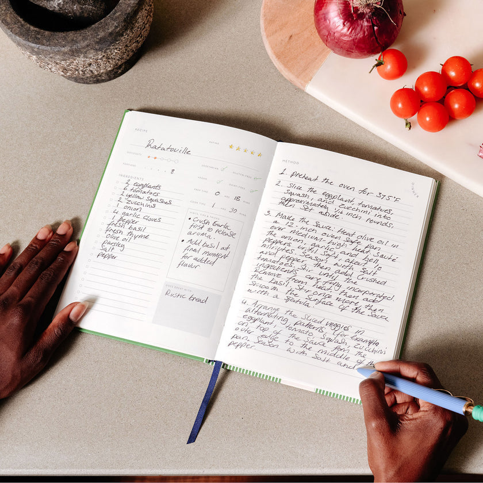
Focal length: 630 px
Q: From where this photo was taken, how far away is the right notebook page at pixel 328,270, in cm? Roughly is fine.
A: 57 cm.
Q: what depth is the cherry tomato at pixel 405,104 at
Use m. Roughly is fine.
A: 0.57 m.
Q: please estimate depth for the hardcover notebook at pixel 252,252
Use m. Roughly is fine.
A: 0.57 m.
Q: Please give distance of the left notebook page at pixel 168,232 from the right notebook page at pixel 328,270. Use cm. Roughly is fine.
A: 15 cm.
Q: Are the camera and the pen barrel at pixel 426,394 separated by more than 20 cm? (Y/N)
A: Y.
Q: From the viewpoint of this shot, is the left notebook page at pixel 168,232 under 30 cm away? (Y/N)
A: N.
